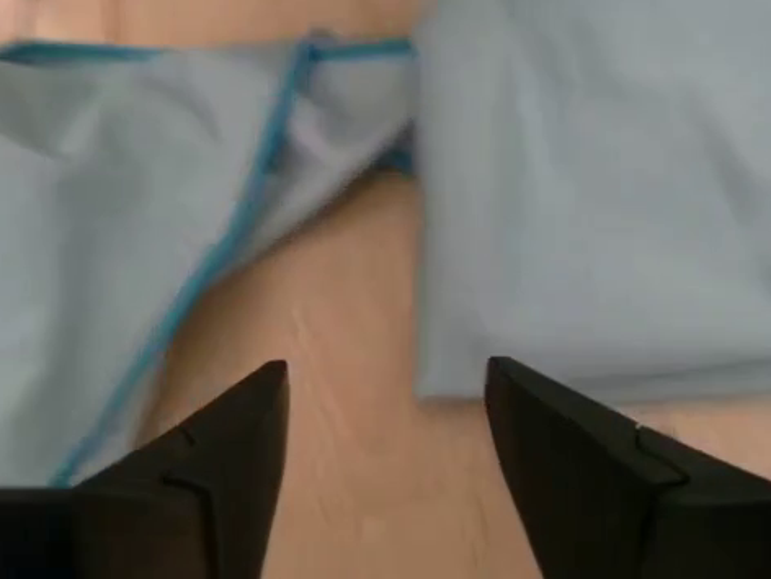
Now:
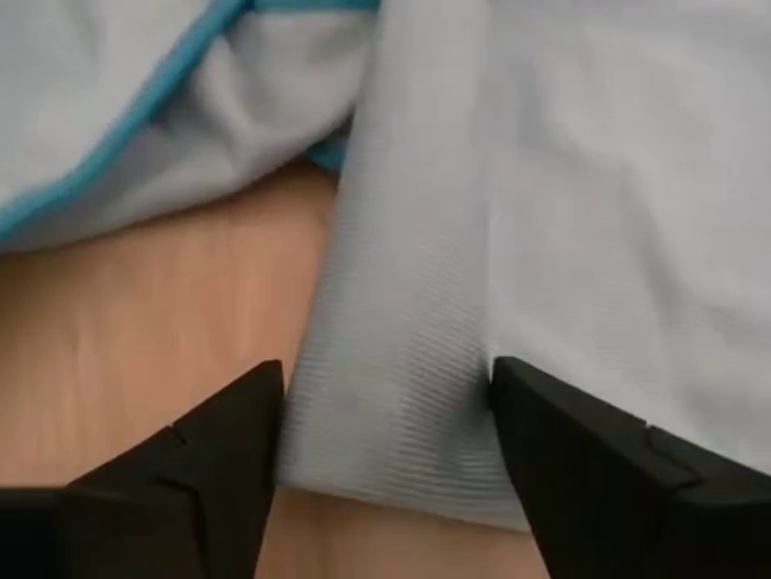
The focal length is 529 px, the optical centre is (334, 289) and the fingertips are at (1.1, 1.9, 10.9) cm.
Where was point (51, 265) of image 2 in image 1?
[245, 282]
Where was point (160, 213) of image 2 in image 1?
[290, 230]
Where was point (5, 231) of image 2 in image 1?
[202, 280]
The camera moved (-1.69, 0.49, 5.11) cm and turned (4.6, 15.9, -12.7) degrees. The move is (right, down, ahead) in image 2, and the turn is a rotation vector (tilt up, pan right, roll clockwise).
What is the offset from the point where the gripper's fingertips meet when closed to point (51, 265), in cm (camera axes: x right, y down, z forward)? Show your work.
Match in image 1: (245, 282)
Lens distortion: small, but the point shifts too little to triangulate reliably
Depth by eye ≈ 12.5 cm
Right of the camera = (x − centre x) × depth ÷ focal length = (51 − 334) × 12.5 ÷ 529 = -6.7 cm
Down from the camera = (y − centre y) × depth ÷ focal length = (265 − 289) × 12.5 ÷ 529 = -0.6 cm
From the fingertips = (right, down, depth) − fingertips = (-6.7, -0.6, 12.5) − (1.1, 1.9, 10.9) = (-7.8, -2.5, 1.6) cm
Between the fingers? no
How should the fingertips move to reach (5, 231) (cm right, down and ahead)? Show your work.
Match in image 1: (202, 280)
Lens distortion: too large to triangulate
Depth by eye ≈ 11.0 cm
Right of the camera = (x − centre x) × depth ÷ focal length = (5 − 334) × 11.0 ÷ 529 = -6.8 cm
Down from the camera = (y − centre y) × depth ÷ focal length = (231 − 289) × 11.0 ÷ 529 = -1.2 cm
From the fingertips = (right, down, depth) − fingertips = (-6.8, -1.2, 11.0) − (1.1, 1.9, 10.9) = (-7.9, -3.1, 0.1) cm
Between the fingers? no
